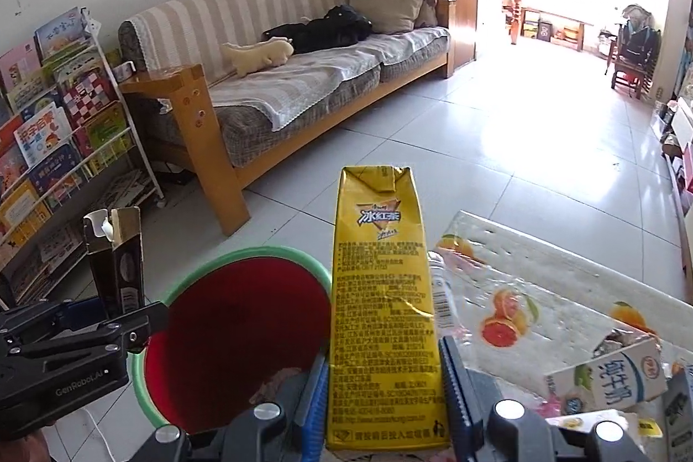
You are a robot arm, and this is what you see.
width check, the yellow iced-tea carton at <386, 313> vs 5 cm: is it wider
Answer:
nope
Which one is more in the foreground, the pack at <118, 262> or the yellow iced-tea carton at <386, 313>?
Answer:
the yellow iced-tea carton
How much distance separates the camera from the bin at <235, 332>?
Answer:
43.9 cm
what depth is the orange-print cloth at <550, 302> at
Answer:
36.0 cm
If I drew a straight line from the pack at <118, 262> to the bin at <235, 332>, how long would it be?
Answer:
31.2 cm
